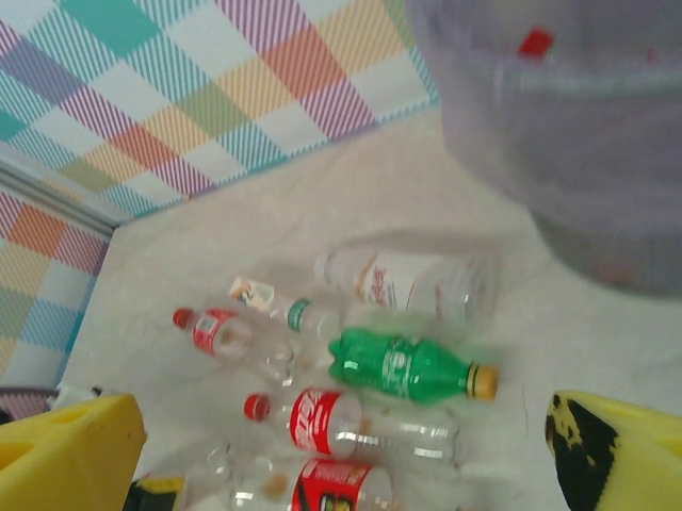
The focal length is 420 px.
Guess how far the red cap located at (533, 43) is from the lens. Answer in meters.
It's 0.324 m away.

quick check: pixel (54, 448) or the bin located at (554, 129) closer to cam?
Looks like pixel (54, 448).

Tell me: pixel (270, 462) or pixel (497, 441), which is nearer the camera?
Pixel (497, 441) is closest.

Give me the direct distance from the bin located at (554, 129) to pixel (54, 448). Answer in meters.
It's about 0.192 m.

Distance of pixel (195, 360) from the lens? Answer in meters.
I'd say 0.611 m.

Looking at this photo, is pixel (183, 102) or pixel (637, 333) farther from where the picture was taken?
Looks like pixel (183, 102).

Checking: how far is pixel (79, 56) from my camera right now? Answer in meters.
Pixel (79, 56) sits about 0.575 m away.

